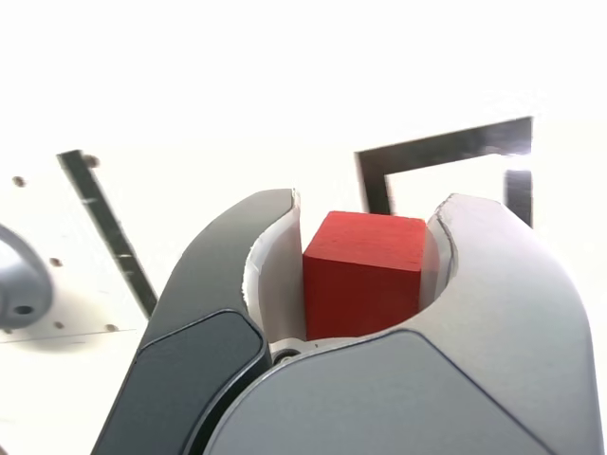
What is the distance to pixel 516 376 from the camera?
2.10 inches

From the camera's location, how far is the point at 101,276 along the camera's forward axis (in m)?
0.29

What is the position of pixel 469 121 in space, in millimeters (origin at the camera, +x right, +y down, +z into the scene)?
(91, -58, 199)

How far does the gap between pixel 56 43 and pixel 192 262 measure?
0.682 feet

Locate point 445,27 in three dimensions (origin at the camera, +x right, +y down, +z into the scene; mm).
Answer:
(72, -100, 182)

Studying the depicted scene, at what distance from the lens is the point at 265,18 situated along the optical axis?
19.2cm

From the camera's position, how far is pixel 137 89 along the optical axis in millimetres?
219

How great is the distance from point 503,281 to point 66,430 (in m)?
0.49

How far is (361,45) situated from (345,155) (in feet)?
0.19

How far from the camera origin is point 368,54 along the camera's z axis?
0.19 meters

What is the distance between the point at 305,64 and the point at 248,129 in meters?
0.05

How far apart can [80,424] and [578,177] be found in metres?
0.49

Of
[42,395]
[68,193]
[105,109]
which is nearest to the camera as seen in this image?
[105,109]

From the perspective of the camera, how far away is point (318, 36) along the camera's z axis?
0.19 metres

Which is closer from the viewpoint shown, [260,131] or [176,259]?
[260,131]

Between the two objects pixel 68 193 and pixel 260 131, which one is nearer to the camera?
pixel 260 131

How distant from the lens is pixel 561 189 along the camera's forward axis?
20.8 cm

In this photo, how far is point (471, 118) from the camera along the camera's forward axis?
7.81 inches

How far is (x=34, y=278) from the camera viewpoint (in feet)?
0.95

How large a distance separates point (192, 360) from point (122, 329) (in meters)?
0.29

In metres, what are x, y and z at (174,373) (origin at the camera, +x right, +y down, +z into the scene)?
(-0.022, 0.025, 0.064)

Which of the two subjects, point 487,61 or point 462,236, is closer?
point 462,236

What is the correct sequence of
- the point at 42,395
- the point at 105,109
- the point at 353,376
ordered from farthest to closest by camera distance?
the point at 42,395 > the point at 105,109 > the point at 353,376
